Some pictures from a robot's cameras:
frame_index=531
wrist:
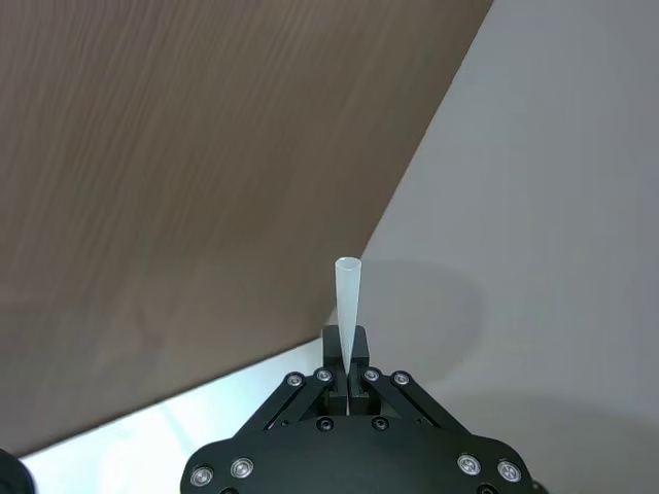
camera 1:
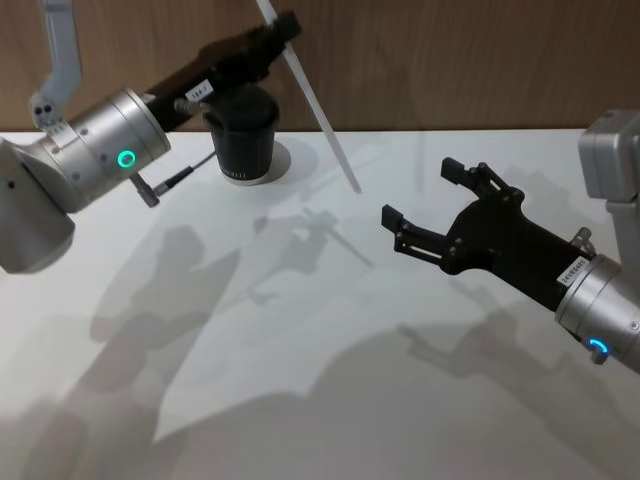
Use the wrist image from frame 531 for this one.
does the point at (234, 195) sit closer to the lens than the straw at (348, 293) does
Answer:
No.
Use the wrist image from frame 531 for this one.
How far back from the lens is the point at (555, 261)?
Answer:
Approx. 475 mm.
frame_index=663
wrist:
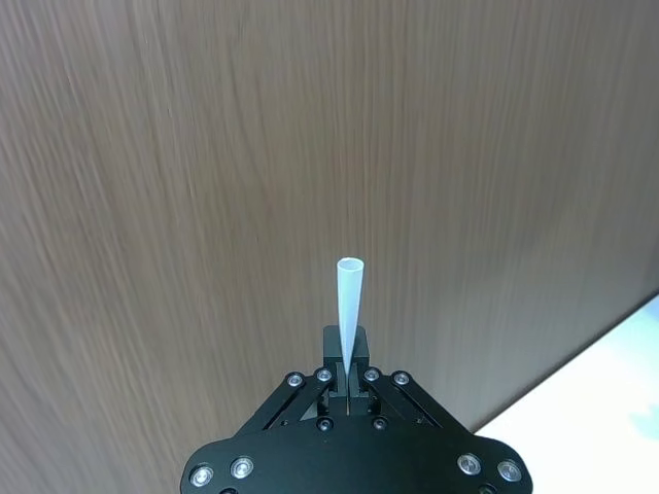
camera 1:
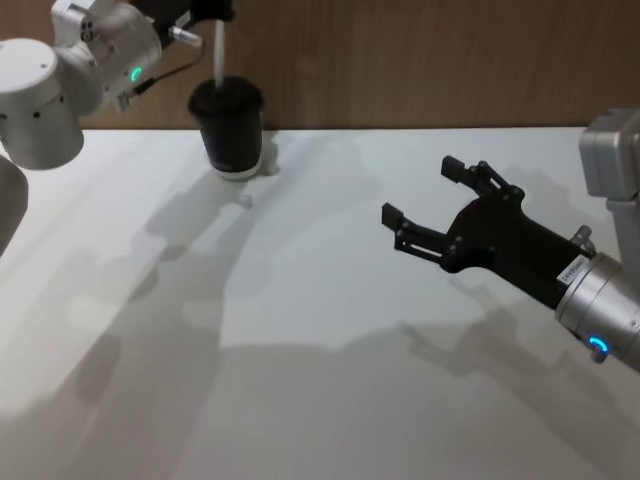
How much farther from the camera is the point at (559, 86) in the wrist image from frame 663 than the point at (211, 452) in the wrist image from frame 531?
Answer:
182 mm.
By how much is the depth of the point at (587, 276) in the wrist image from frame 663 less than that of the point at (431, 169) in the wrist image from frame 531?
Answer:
104 mm.
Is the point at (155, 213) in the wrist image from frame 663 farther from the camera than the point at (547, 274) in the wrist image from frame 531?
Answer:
No.
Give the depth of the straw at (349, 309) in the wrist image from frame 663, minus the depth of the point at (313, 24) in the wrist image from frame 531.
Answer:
-160 mm.
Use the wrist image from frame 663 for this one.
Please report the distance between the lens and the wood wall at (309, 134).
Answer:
Approx. 202 mm.
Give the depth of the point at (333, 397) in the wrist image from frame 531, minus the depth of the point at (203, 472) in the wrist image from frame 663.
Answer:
31 mm.
